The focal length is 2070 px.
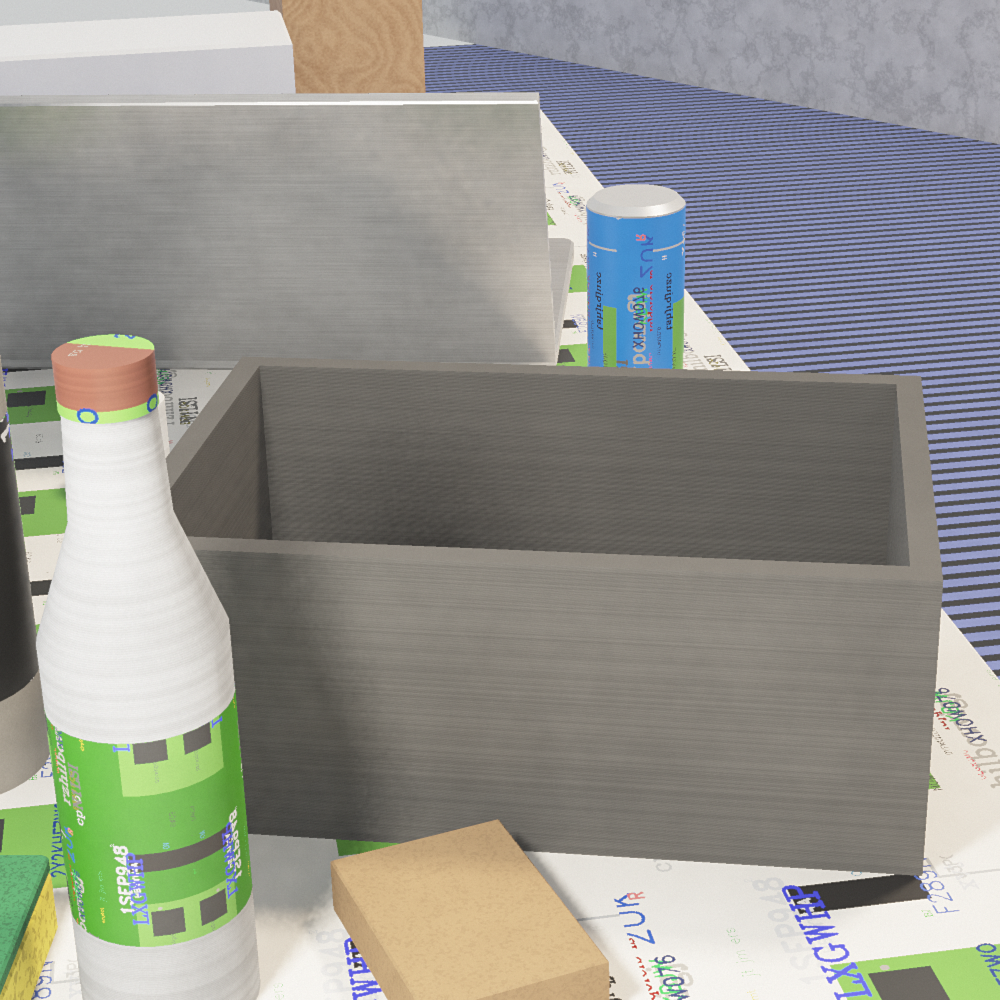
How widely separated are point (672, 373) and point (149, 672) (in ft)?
1.13

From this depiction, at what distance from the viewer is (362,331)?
1.23 m

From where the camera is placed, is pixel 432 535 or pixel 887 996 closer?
pixel 887 996

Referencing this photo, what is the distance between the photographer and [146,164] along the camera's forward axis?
111.4 cm

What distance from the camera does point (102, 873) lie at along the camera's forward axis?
65.2 centimetres

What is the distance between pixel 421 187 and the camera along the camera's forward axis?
111.7 centimetres

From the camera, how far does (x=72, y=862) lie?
661 mm

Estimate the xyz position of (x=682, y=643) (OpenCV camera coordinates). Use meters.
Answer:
(0.065, 0.051, 0.730)

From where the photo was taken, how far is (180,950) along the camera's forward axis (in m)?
0.66

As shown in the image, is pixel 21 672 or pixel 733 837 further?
pixel 21 672

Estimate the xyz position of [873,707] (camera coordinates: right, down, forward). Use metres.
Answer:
(0.132, 0.073, 0.730)

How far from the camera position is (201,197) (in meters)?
1.13

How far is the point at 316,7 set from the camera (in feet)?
7.88

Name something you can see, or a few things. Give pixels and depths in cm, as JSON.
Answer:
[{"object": "can", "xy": [635, 277], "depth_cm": 109.6}]

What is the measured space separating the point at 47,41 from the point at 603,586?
1.59 meters

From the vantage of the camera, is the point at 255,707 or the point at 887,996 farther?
the point at 255,707

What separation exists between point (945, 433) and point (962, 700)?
2.07 m

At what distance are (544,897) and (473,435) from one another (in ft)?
0.87
